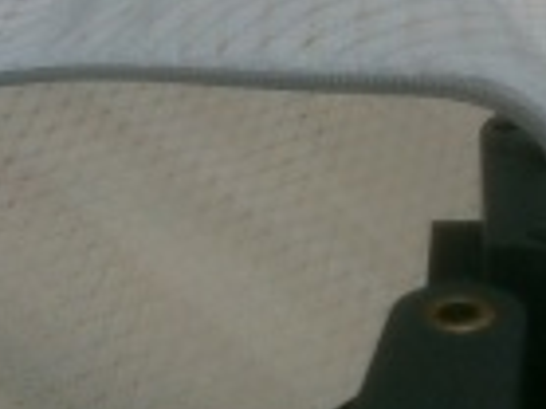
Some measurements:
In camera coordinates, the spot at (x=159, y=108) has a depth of 245mm.
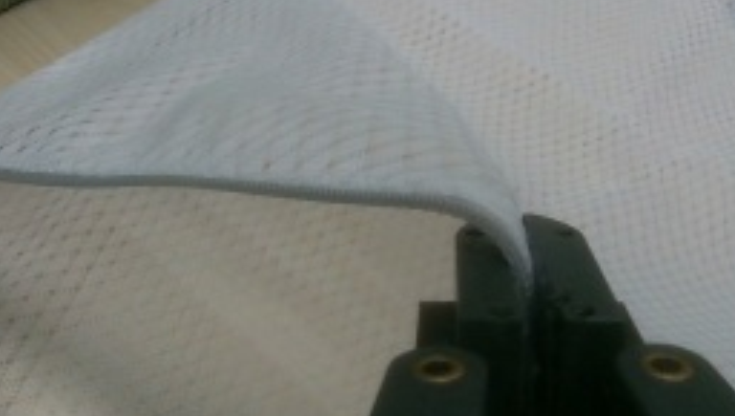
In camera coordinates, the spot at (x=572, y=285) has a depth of 82mm.
